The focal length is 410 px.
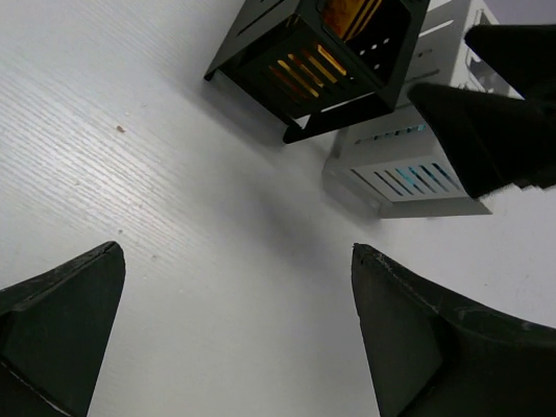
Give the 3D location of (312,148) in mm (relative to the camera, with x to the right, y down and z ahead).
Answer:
(36, -63, 437)

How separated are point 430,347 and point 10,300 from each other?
90 millimetres

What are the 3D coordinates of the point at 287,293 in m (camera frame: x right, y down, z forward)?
(0.009, 0.084, 0.405)

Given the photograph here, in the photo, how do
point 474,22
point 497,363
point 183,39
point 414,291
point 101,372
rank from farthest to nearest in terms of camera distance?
point 474,22 → point 183,39 → point 101,372 → point 414,291 → point 497,363

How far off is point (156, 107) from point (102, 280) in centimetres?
23.8

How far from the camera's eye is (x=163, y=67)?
1.112 feet

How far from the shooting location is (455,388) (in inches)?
2.97

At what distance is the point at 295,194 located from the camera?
1.377 ft

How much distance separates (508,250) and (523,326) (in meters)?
0.698

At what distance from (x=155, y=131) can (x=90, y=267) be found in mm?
236

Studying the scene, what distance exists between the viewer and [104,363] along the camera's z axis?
0.297 meters

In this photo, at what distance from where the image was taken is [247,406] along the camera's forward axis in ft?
1.213

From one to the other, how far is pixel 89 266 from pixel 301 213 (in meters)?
0.318

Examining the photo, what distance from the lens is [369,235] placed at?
484 mm

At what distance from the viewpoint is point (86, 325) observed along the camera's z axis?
11.3 centimetres

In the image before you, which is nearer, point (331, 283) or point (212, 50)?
point (212, 50)

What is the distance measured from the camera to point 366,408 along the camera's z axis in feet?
1.520

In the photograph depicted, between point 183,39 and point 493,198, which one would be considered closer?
point 183,39

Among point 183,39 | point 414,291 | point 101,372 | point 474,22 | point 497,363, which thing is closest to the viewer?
point 497,363

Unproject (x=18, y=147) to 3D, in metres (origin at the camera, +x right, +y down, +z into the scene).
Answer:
(-0.180, -0.042, 0.270)

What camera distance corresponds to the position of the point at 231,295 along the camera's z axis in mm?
366

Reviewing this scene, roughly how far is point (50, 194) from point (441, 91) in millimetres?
267

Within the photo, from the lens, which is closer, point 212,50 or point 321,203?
point 212,50
